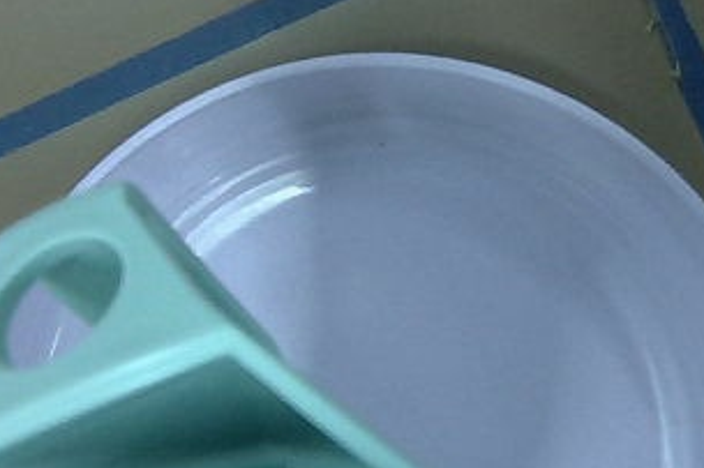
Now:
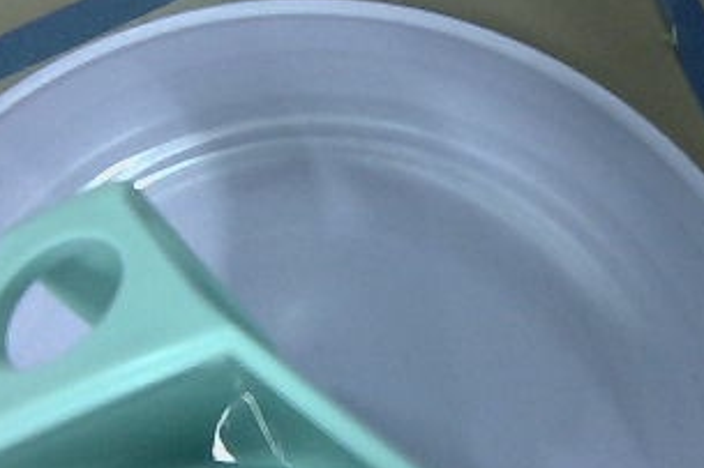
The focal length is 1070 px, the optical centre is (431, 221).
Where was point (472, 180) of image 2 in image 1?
[516, 195]
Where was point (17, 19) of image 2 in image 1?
[130, 52]
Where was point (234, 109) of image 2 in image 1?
[323, 138]
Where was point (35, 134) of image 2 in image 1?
[164, 161]
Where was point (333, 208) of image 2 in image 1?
[403, 216]
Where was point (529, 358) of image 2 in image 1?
[561, 335]
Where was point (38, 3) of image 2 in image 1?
[147, 38]
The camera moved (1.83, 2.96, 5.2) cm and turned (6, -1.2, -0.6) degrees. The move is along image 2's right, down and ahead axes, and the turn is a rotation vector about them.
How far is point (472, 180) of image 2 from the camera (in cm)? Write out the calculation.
In image 1: (516, 195)
Lens distortion: small
With the camera's turn undone = (516, 195) rotated by (-6, 1.2, 0.6) degrees = (539, 308)
Disparity in y = 308 - 180 = 128 px
Pixels from centre = 308 - 221 = 87 px
Depth = (focal length * move down - pixels from centre * move ahead) / disparity = (1070 * 2.96 - 87 * 5.2) / 128 = (3167.2 - 452.4) / 128 = 2714.8 / 128 = 21.2 cm
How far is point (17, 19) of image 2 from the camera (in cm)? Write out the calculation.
In image 1: (130, 52)
Lens distortion: small
With the camera's turn undone = (130, 52) rotated by (-6, 1.2, 0.6) degrees = (158, 163)
Disparity in y = 163 - 19 = 144 px
Pixels from centre = 163 - 221 = -58 px
Depth = (focal length * move down - pixels from centre * move ahead) / disparity = (1070 * 2.96 - (-58) * 5.2) / 144 = (3167.2 - (-301.6)) / 144 = 3468.8 / 144 = 24.1 cm
